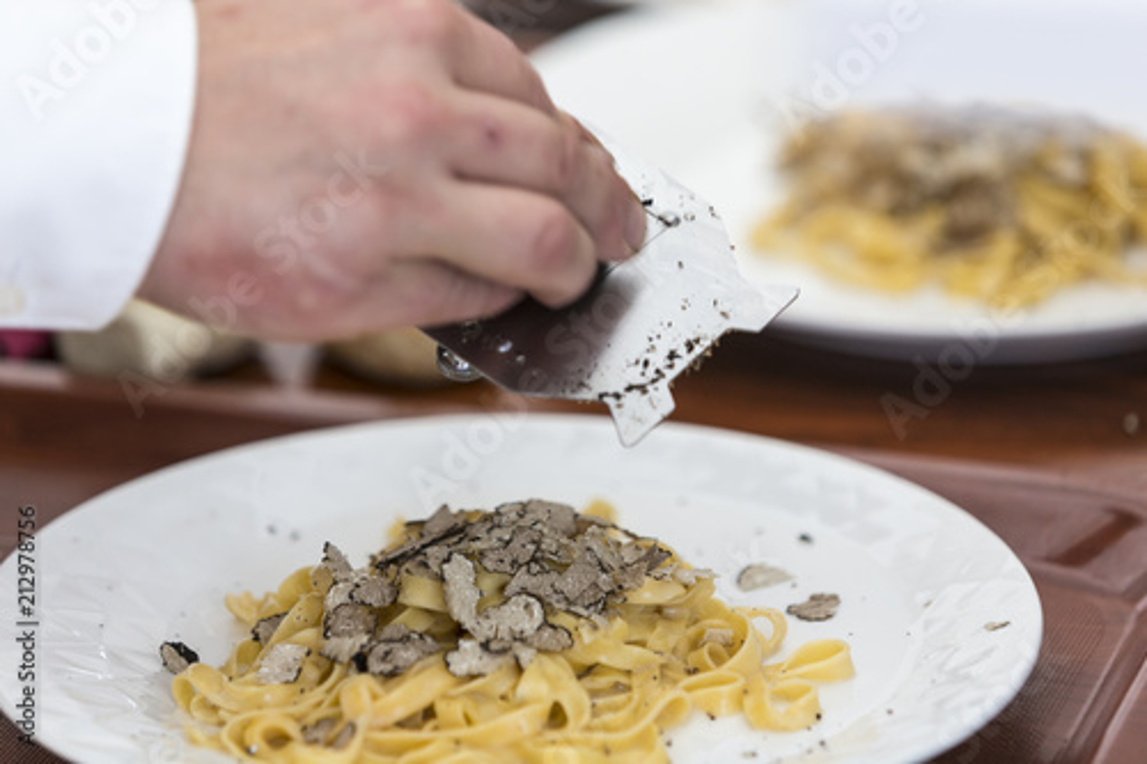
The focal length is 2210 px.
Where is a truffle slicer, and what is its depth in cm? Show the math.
Position in the image: (622, 317)
Edge pixels: (453, 377), (732, 258)
Size in the image = sqrt((732 - 453)^2 + (377 - 258)^2) = 303 px
Physical size: about 8.0 cm
Distance from the camera = focal length * physical size / size in the image = 2210 * 8.0 / 303 = 58.3 cm
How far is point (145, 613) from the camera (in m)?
0.618
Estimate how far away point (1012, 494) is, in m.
0.706
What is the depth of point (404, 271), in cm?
53.0
